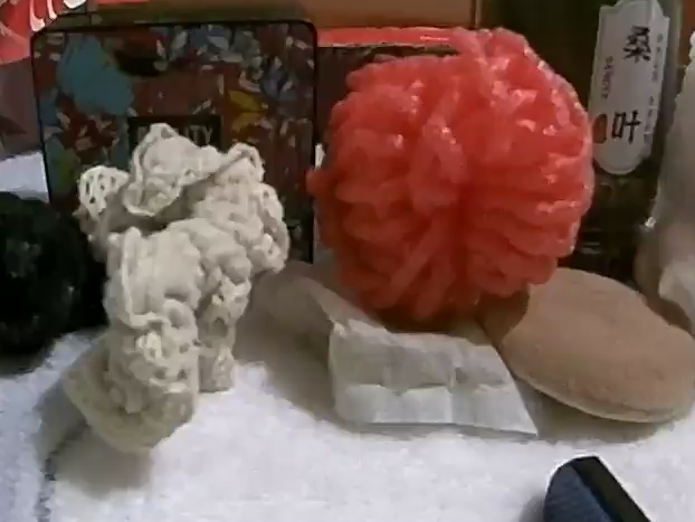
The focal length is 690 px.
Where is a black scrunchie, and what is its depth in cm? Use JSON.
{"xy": [15, 276], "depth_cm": 12.7}
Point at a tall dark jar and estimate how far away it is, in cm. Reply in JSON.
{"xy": [584, 19], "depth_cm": 14.4}
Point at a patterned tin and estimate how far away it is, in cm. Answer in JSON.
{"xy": [177, 120], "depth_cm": 16.0}
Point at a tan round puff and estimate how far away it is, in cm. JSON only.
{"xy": [601, 343], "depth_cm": 12.7}
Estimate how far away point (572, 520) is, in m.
0.094
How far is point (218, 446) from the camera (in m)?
0.122
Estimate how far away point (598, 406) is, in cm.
12.0
